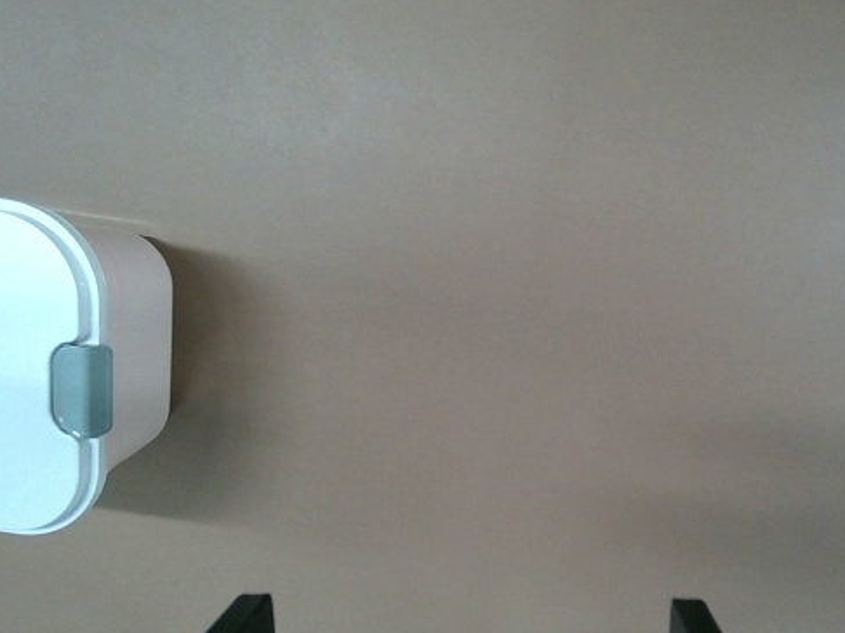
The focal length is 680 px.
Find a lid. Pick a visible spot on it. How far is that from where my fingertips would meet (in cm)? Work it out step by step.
Where the fingertips would meet: at (480, 616), depth ~ 16.4 cm
Lid: at (39, 367), depth ~ 44.9 cm
Forward = object depth - fingertip depth = 44.9 - 16.4 = 28.5 cm
Right of the fingertips ~ -31.6 cm
Down from the fingertips ~ -6.2 cm
Straight-line distance = sqrt(forward**2 + right**2 + down**2) = sqrt(28.5**2 + (-31.6)**2 + (-6.2)**2) = 43.0 cm
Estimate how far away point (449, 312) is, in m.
0.59
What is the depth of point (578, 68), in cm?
54.0
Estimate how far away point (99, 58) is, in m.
0.56
